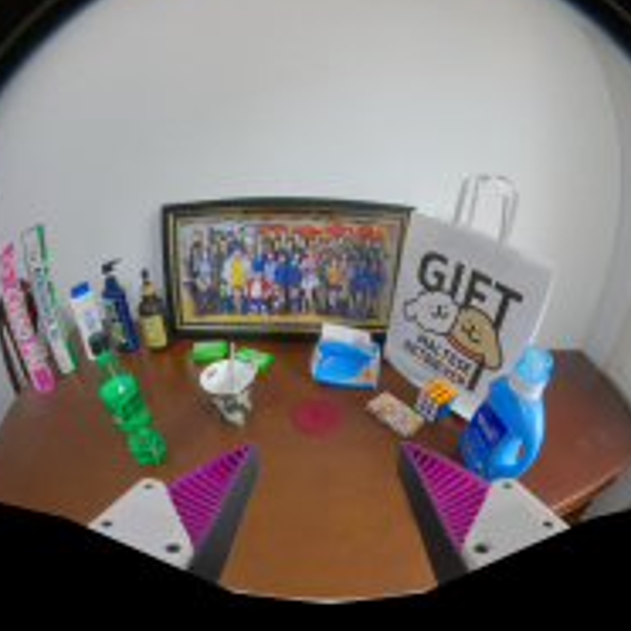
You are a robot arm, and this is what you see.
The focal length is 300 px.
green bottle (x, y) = x=130, y=418
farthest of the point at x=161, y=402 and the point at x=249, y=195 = The point at x=249, y=195.
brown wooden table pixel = x=307, y=500
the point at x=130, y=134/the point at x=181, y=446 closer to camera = The point at x=181, y=446.
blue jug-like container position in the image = x=510, y=418
